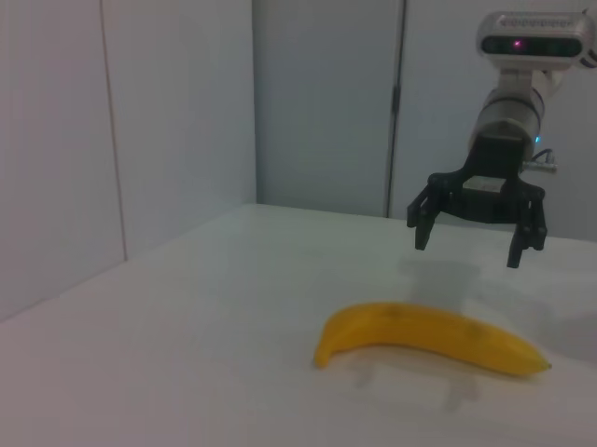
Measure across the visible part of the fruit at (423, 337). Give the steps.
True span: about 17.1 cm
Endpoints: (322, 334), (529, 342)
Span in the image = sqrt((529 - 322)^2 + (342 - 334)^2) = 207 px
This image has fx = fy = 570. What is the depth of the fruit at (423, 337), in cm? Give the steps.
Distance = focal length * true span / span in the image = 570 * 17.1 / 207 = 47.1 cm
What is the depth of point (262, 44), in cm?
94.3
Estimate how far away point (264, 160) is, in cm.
99.3
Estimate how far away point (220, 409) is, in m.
0.42
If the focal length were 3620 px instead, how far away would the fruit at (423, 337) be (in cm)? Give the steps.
Distance = focal length * true span / span in the image = 3620 * 17.1 / 207 = 299.0 cm
